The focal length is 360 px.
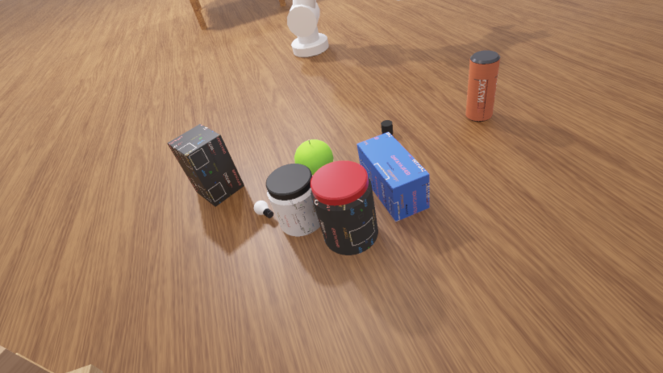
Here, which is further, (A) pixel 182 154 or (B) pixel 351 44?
(B) pixel 351 44

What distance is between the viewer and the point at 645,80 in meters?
0.738

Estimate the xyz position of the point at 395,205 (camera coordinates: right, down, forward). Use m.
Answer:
(0.101, 0.030, 0.558)

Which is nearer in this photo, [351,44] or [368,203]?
[368,203]

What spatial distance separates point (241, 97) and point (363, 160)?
551 millimetres

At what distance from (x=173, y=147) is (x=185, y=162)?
3.2 cm

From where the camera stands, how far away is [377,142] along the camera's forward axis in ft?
2.042

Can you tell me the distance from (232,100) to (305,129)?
31.0cm

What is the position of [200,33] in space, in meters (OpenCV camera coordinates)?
(-0.581, -0.680, 1.575)

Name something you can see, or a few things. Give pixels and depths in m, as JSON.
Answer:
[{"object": "jar", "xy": [293, 199], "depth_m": 0.541}, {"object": "bulb", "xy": [263, 209], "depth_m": 0.634}, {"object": "can", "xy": [481, 85], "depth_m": 0.680}]

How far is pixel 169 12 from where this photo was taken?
77.95 inches

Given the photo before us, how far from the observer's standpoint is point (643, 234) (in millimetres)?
487

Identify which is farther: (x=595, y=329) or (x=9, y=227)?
(x=9, y=227)

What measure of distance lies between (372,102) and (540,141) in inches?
15.02

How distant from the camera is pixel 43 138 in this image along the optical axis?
1065 millimetres

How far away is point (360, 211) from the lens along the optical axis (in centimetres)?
48.9

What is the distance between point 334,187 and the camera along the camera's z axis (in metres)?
0.484

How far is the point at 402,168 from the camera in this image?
561 mm
